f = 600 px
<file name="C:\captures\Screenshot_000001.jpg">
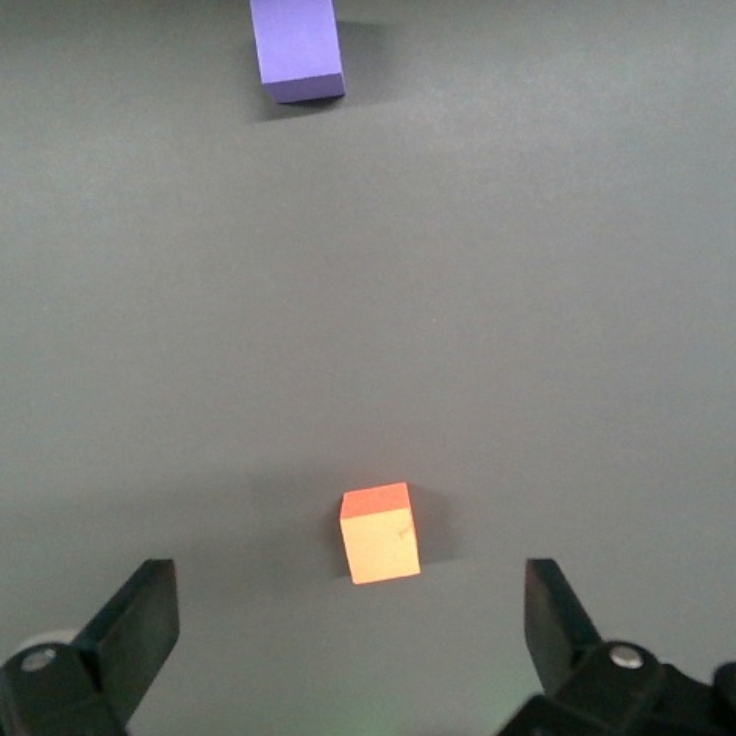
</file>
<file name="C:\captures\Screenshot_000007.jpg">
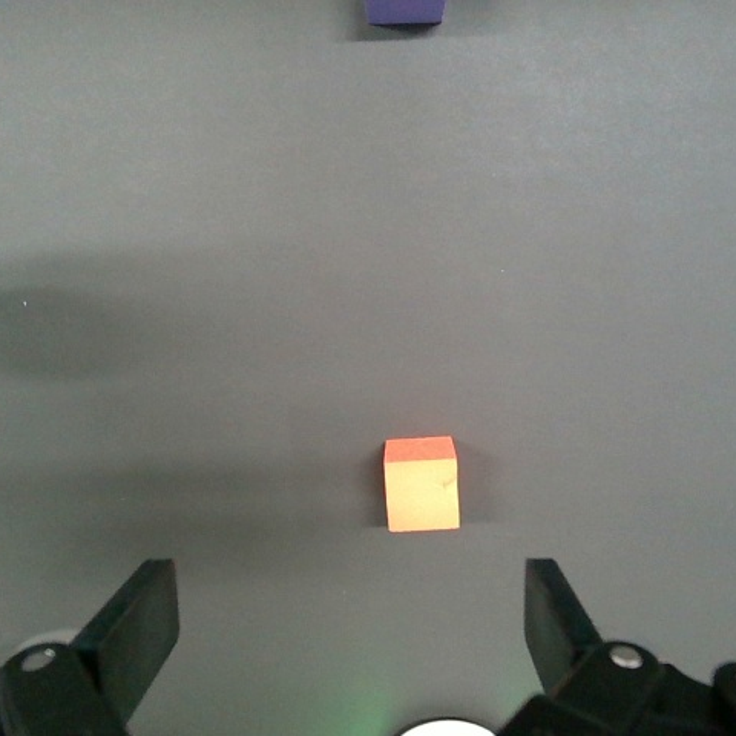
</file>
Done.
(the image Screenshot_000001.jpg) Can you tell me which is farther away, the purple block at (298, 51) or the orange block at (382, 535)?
orange block

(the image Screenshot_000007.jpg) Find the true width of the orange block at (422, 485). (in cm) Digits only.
6.3

